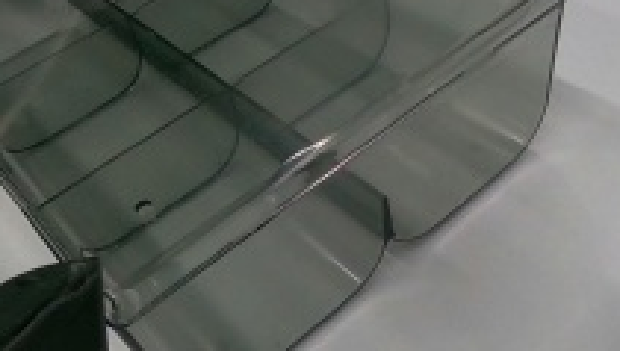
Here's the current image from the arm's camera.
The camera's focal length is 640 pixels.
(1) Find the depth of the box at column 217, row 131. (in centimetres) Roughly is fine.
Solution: 20 centimetres
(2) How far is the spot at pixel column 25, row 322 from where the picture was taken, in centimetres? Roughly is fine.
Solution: 7 centimetres
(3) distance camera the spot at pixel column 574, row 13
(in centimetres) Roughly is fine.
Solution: 22 centimetres
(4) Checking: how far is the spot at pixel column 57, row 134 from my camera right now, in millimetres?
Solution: 218 millimetres
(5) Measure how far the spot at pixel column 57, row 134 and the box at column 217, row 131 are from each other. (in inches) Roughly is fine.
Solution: 2 inches
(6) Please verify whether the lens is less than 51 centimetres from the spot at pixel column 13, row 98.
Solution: yes
